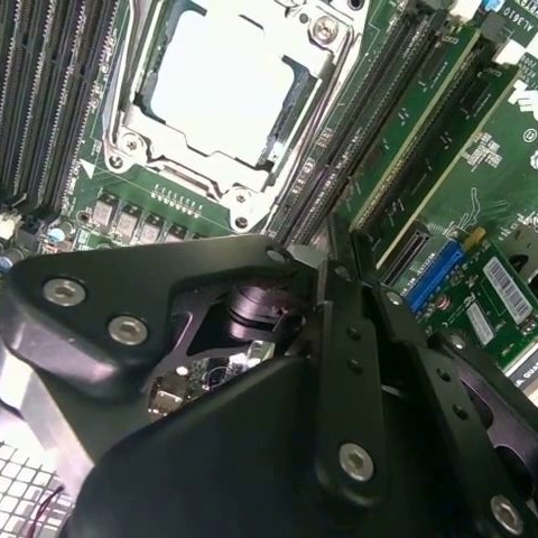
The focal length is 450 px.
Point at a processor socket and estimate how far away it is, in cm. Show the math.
Pixel: (231, 83)
Endpoints: (127, 33), (316, 128)
Apparent size = √((316 − 127)² + (128 − 33)²) = 212 px
Real size ≈ 7.3 cm
Depth = focal length × real size ÷ apparent size = 450 × 7.3 ÷ 212 = 15.5 cm
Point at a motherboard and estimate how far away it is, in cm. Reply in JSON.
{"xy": [116, 123], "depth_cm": 16.9}
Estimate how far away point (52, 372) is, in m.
0.069
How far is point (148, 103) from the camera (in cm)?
16.3
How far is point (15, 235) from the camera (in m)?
0.187
